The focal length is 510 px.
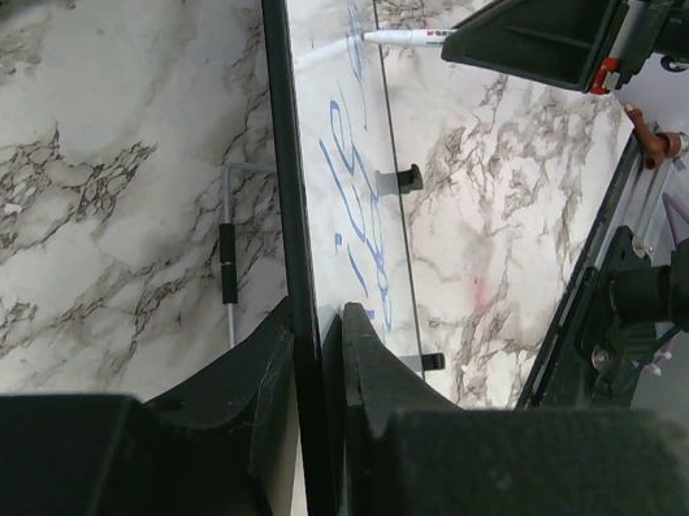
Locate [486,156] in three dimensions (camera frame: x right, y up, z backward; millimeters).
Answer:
(146, 104, -523)

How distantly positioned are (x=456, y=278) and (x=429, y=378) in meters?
0.096

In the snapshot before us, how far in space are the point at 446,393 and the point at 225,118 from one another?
28.4 cm

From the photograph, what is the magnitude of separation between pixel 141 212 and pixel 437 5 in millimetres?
382

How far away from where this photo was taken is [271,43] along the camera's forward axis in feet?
0.403

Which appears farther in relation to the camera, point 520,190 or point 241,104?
point 520,190

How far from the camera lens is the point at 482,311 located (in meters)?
0.477

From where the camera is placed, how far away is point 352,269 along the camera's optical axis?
0.171 m

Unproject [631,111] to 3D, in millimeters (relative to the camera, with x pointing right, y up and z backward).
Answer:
(408, 209, -719)

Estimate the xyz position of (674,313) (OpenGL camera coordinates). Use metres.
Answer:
(0.335, -0.057, -0.516)

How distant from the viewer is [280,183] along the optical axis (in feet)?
0.398

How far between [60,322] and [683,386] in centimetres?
70.6

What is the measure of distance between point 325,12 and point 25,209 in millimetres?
207

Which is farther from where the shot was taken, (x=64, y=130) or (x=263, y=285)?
(x=263, y=285)

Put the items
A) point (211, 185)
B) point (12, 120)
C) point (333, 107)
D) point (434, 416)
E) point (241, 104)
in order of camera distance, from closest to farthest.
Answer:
point (434, 416), point (333, 107), point (12, 120), point (211, 185), point (241, 104)

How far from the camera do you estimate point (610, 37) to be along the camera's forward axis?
26.2 cm

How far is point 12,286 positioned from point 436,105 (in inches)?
15.13

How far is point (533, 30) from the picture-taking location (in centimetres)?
28.0

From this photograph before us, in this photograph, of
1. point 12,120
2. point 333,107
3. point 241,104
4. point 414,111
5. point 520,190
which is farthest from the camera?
point 520,190

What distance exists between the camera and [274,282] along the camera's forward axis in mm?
362

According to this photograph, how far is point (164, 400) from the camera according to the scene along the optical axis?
77 millimetres

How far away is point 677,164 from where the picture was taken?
0.750 m

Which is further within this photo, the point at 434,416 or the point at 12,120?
the point at 12,120
